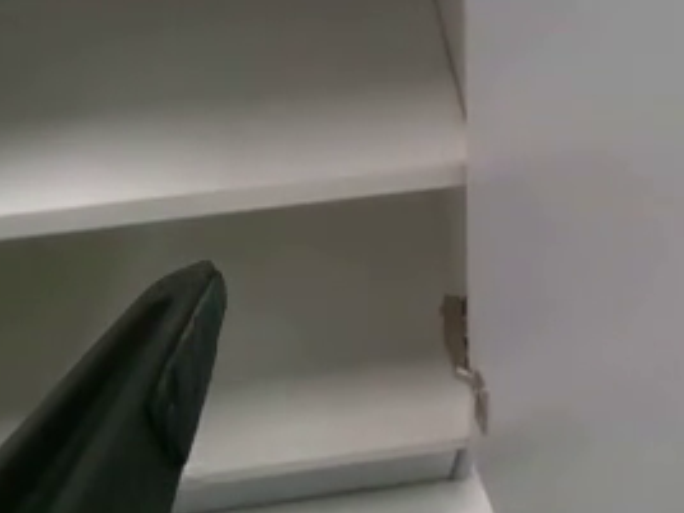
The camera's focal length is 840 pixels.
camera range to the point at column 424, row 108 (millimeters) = 444
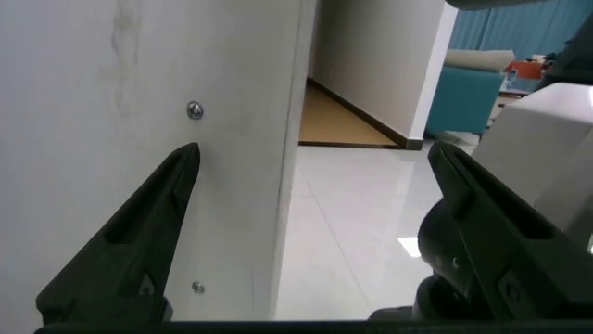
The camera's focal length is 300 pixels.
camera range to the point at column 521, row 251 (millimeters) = 76
